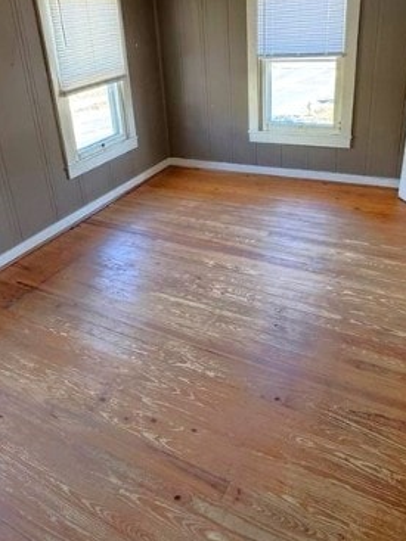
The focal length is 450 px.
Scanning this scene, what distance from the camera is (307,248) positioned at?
132 inches

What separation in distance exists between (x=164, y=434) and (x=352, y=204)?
2.67 m

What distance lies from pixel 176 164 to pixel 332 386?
3415mm

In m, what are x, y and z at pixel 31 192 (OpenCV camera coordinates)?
(-1.36, -0.64, 3.47)

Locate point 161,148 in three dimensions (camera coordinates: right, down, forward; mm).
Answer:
(-474, -1409, 4894)

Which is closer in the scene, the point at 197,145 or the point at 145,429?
the point at 145,429

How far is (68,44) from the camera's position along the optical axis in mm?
3393

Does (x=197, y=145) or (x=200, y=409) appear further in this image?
(x=197, y=145)

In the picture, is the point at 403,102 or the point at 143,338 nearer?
the point at 143,338

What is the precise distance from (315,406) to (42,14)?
3197 mm

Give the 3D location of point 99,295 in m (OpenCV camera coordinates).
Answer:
(-0.69, 0.14, 3.02)

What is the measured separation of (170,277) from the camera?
3144mm

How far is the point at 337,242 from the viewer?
3397mm

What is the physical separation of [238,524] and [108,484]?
0.53 metres

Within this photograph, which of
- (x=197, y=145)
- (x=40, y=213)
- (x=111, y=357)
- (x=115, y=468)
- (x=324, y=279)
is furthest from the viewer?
(x=197, y=145)

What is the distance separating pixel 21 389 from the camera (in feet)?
7.77

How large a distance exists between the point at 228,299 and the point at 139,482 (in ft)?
4.02

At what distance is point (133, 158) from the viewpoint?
14.8ft

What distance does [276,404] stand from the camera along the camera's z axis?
222 cm

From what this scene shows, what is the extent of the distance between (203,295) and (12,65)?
2.14 meters

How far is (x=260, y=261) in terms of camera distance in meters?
3.24

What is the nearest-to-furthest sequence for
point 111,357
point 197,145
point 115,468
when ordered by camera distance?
point 115,468 → point 111,357 → point 197,145

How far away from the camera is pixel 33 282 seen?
319 cm
